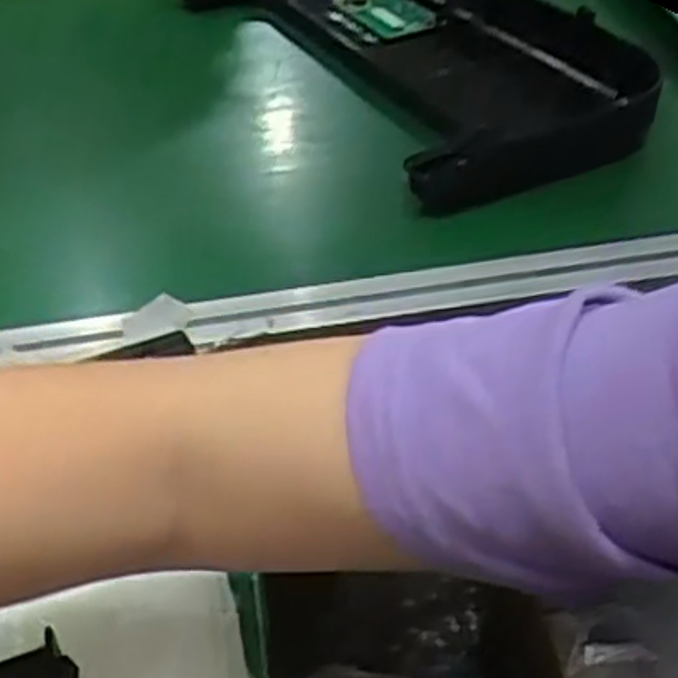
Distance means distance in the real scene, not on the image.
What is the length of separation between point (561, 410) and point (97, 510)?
13.4 centimetres

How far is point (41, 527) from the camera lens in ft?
0.915

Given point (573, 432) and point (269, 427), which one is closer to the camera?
point (573, 432)

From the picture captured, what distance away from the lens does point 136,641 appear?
403mm

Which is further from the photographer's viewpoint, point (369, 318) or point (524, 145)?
point (524, 145)

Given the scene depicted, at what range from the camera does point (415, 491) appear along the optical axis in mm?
267

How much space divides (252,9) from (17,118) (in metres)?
0.347

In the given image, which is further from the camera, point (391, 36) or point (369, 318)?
point (391, 36)

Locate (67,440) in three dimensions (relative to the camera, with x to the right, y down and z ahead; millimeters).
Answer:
(-79, 30, 285)

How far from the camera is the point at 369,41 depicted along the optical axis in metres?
0.811

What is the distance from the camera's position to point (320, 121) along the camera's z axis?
789 millimetres

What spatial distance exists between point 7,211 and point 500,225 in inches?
26.94

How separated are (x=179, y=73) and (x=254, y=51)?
4.54 inches

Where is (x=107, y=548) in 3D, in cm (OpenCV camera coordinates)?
(-7.0, 6.4, 29.7)

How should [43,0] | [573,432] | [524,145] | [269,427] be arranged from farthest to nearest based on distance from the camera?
[43,0]
[524,145]
[269,427]
[573,432]

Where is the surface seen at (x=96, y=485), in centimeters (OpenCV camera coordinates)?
(-7.1, 4.3, 28.4)

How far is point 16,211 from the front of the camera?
1.100 m

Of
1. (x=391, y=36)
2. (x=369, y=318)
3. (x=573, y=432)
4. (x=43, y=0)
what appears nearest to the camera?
(x=573, y=432)

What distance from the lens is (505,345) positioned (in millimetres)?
276

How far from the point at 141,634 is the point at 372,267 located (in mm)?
268

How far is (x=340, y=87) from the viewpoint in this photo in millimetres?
777

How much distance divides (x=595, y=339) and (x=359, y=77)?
55.0cm

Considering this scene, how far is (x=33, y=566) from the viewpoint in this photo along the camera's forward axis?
0.286 meters
